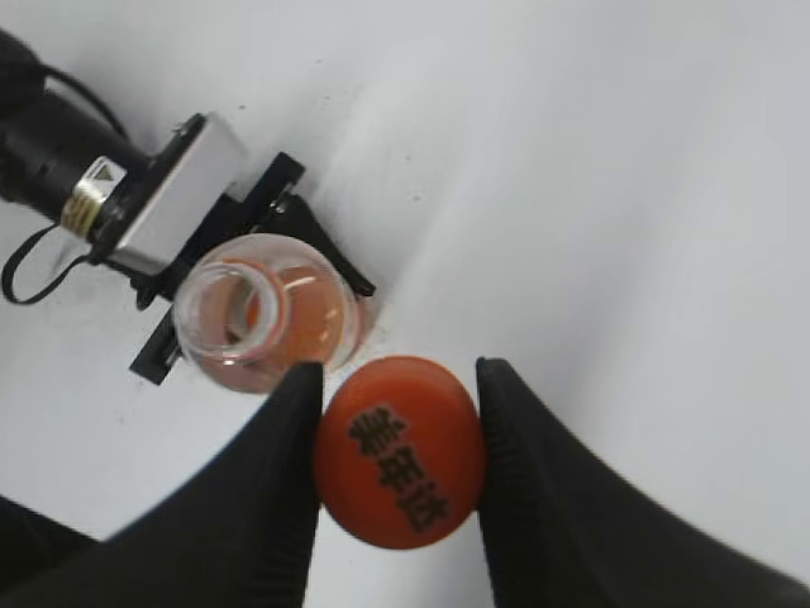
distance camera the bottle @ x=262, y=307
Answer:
18.1 cm.
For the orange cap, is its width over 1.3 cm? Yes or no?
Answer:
Yes.
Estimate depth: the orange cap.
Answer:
9.8 cm.
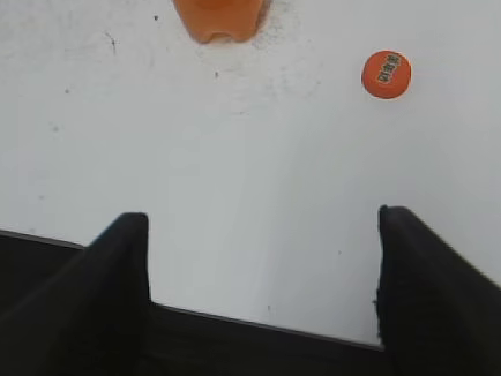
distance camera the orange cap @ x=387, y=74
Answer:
34.1 cm.
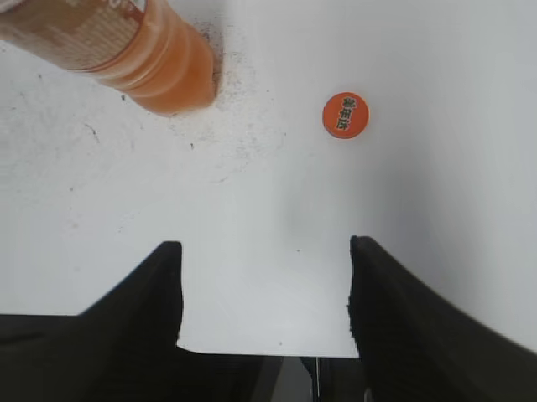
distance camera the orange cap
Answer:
25.9 cm.
